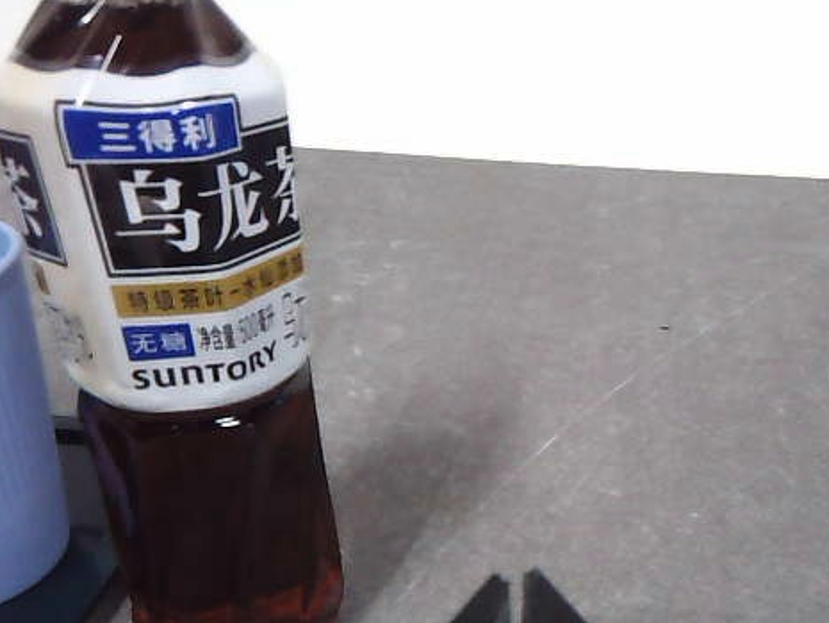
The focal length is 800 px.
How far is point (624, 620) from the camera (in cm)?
27.3
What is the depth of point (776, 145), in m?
0.674
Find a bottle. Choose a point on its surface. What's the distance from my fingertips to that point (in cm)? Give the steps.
Where the fingertips would meet: at (518, 599), depth ≈ 12.3 cm
Bottle: at (138, 113), depth ≈ 15.5 cm
Forward = object depth − fingertip depth = 15.5 − 12.3 = 3.2 cm
Right of the fingertips ≈ -7.2 cm
Down from the fingertips ≈ -8.6 cm
Total distance = √(forward² + right² + down²) = √(3.2² + (-7.2)² + (-8.6)²) = 11.7 cm
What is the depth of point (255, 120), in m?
0.169
